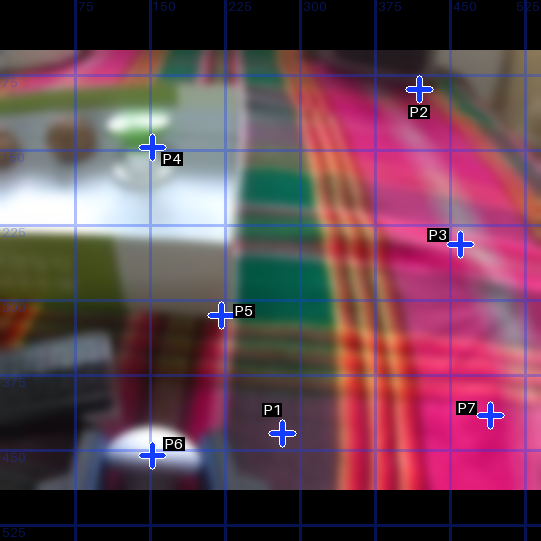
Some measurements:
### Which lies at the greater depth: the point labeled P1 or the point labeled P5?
point labeled P5

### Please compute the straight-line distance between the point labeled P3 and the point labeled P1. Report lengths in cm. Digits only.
14.4

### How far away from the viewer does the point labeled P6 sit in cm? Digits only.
9.9

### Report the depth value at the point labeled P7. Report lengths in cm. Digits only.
14.4

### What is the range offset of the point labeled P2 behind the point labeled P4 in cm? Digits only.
19.6

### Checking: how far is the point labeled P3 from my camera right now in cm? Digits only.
21.7

